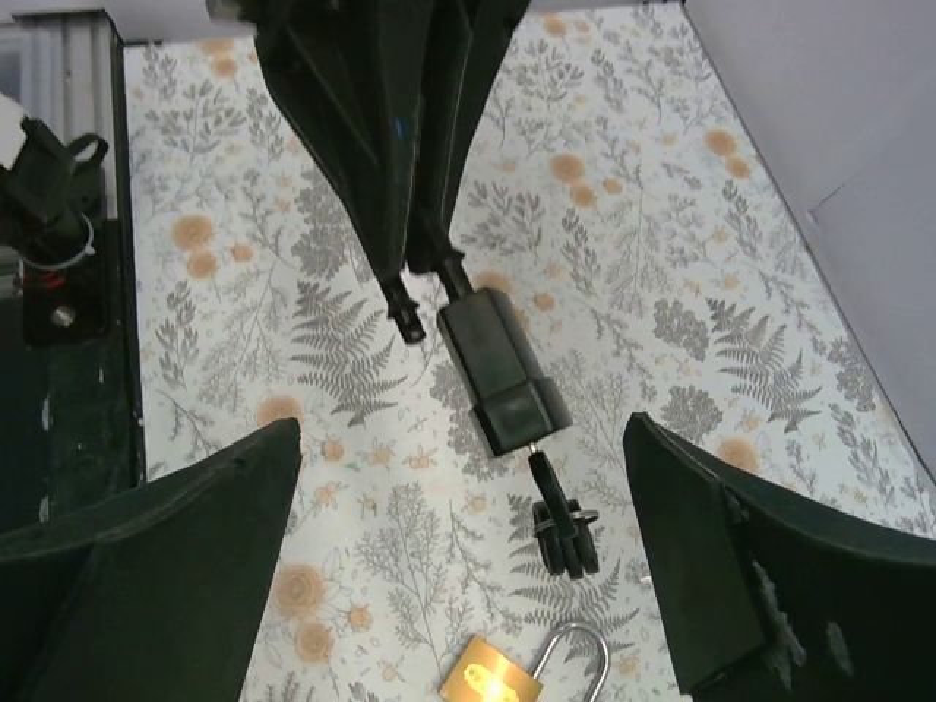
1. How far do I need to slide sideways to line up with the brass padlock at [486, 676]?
1.5 centimetres right
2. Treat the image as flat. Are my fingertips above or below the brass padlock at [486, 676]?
above
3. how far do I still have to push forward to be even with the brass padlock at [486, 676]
1.4 centimetres
